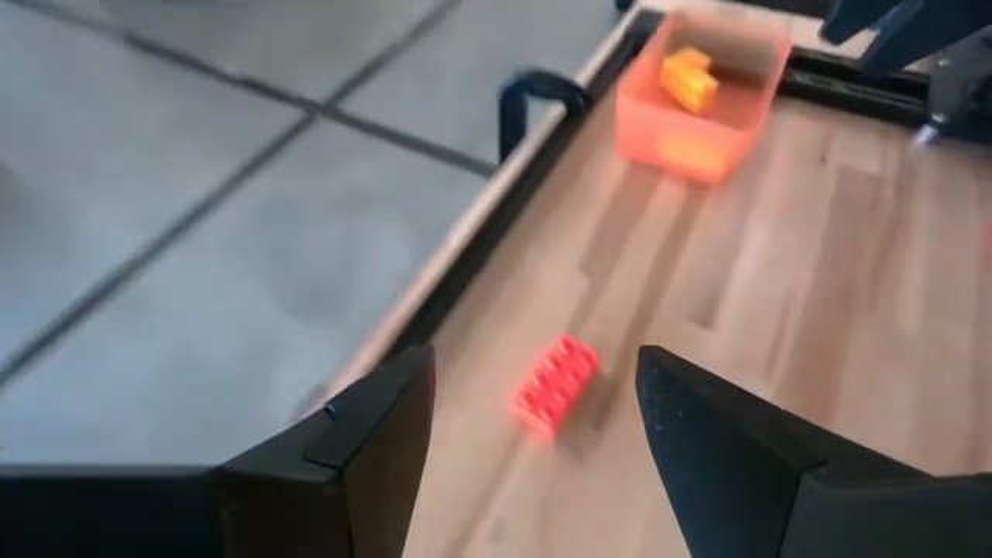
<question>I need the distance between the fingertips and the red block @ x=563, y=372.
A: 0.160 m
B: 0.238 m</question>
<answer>B</answer>
